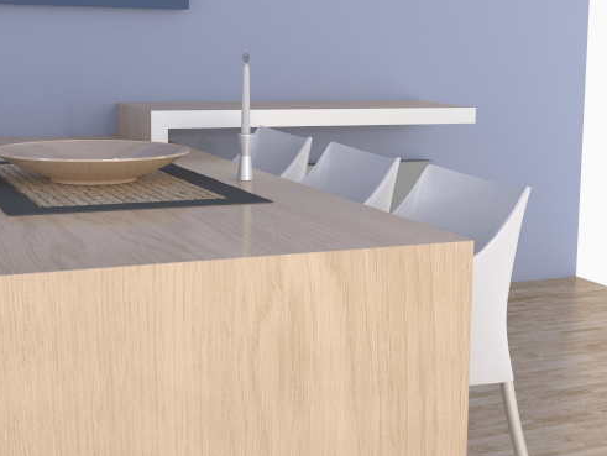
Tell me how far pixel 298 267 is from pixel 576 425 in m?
1.52

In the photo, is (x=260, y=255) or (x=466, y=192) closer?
(x=260, y=255)

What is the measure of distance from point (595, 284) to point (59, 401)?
11.7 ft

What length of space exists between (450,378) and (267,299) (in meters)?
0.43

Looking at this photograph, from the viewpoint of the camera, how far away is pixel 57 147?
3044 millimetres

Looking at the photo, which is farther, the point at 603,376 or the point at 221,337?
the point at 603,376

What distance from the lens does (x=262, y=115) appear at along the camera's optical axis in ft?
12.8

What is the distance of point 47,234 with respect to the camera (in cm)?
213

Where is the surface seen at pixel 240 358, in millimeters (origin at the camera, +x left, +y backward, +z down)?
(110, -1961, 231)

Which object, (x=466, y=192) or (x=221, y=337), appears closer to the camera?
(x=221, y=337)

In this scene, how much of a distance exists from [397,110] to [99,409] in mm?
2464

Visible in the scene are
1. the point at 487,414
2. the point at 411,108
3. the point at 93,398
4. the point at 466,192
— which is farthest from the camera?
the point at 411,108

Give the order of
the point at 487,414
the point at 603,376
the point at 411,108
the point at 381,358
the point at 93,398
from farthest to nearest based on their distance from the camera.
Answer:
the point at 411,108 > the point at 603,376 > the point at 487,414 > the point at 381,358 > the point at 93,398

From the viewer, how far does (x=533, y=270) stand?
16.6 feet

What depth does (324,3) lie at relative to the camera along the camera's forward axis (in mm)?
4426

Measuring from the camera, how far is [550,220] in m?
5.05

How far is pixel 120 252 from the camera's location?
1.96 meters

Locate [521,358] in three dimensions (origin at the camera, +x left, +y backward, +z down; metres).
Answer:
(-0.76, -3.82, 0.46)

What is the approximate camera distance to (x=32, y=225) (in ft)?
7.29

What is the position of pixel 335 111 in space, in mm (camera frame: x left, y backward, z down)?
(-119, -4019, -428)

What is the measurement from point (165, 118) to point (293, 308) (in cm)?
191

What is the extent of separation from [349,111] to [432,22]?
833mm

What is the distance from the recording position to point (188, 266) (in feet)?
6.21
